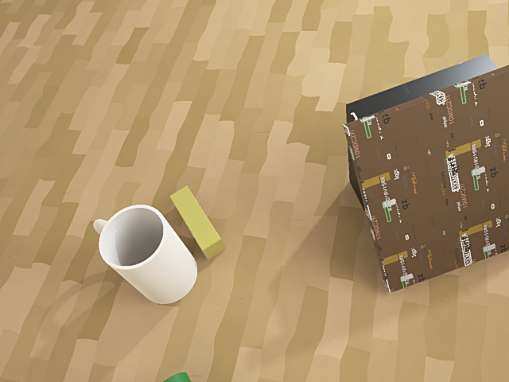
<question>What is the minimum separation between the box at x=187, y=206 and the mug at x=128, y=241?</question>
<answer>1.2 centimetres</answer>
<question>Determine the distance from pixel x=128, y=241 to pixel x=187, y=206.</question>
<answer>7.7 centimetres</answer>
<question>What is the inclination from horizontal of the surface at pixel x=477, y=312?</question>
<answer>0°</answer>
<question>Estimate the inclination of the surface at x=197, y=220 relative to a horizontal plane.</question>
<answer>0°</answer>
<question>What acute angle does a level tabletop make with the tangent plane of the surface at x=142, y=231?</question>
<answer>90°</answer>
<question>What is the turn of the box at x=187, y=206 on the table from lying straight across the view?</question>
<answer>59°</answer>
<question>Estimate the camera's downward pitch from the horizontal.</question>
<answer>57°</answer>
